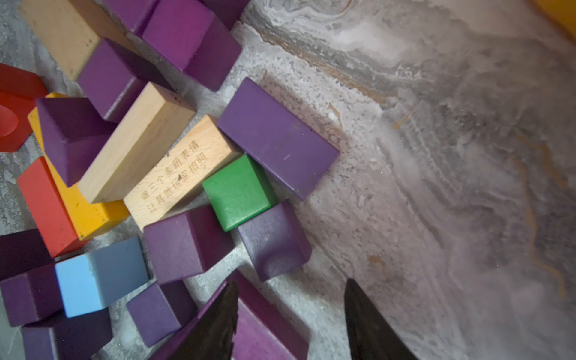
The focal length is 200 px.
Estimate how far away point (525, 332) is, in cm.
9.4
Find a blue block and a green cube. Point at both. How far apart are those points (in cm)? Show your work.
Blue block: pixel (100, 274), depth ≈ 11.4 cm
Green cube: pixel (238, 191), depth ≈ 10.7 cm
Difference across the image ≈ 9.1 cm
Depth difference = 11.4 − 10.7 = 0.7 cm
Straight-line distance = √(difference across the image² + depth difference²) = √(9.1² + 0.7²) = 9.1 cm
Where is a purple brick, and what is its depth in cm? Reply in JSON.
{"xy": [265, 330], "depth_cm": 10.7}
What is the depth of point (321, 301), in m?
0.115
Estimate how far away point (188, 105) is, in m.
0.123
